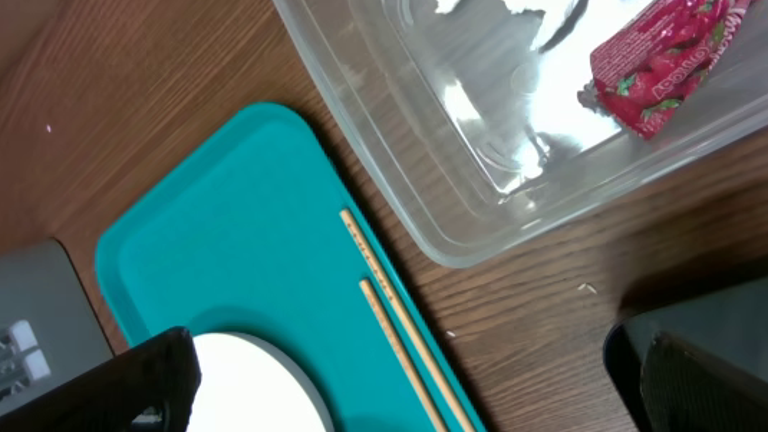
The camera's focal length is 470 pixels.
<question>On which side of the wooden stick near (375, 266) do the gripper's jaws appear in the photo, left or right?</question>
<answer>Right.</answer>
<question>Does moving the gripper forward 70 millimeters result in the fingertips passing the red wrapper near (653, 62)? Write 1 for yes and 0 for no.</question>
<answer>0</answer>
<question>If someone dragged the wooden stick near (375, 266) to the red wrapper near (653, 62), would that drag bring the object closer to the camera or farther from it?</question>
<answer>Closer.</answer>
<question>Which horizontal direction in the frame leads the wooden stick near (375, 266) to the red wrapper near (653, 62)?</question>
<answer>Right.</answer>
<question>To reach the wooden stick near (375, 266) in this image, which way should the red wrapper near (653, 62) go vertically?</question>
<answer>Down.</answer>
